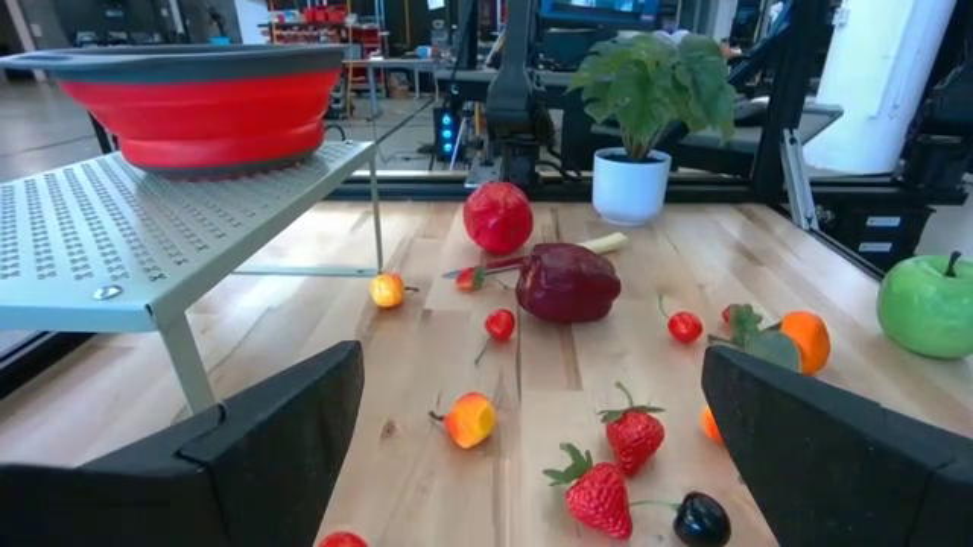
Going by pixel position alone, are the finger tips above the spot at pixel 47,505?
yes
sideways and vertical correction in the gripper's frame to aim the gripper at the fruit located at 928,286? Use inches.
right: 12.7, then down: 3.1
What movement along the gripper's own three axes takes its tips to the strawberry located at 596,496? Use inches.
right: 1.6, then down: 5.0, then forward: 3.6
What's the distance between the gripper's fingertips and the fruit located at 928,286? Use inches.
16.4
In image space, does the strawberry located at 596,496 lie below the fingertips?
yes
